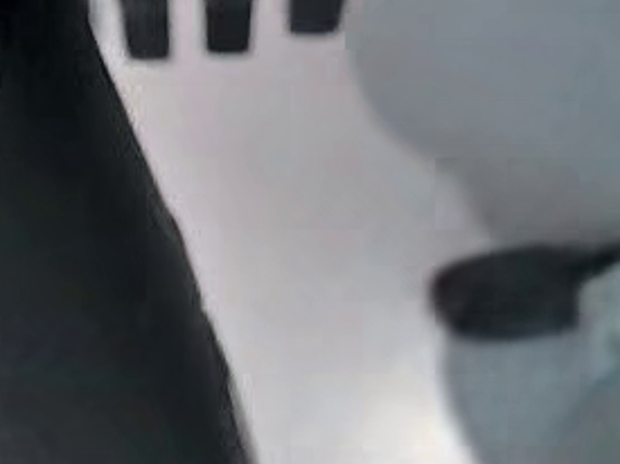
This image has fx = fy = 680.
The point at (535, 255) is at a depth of 0.56 metres.
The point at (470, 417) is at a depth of 0.57 metres.
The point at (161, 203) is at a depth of 0.08 metres.
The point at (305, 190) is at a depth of 0.57 metres.
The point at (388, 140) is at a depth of 0.56 metres.
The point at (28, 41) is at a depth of 0.06 metres.
